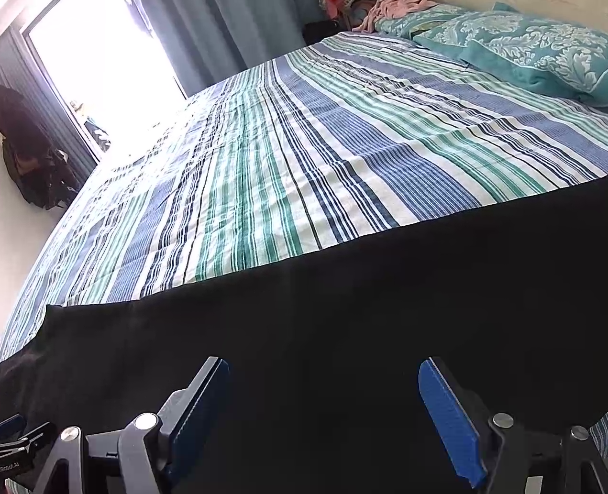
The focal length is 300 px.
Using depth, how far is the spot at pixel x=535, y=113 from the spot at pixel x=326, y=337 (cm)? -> ~38.8 cm
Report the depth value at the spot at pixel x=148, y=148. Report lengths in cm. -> ~86.5 cm
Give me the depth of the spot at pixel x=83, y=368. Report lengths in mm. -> ~205 mm
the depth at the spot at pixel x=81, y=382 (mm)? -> ~194 mm
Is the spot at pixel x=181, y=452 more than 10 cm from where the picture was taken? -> No
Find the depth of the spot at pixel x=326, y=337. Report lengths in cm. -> ~15.6 cm
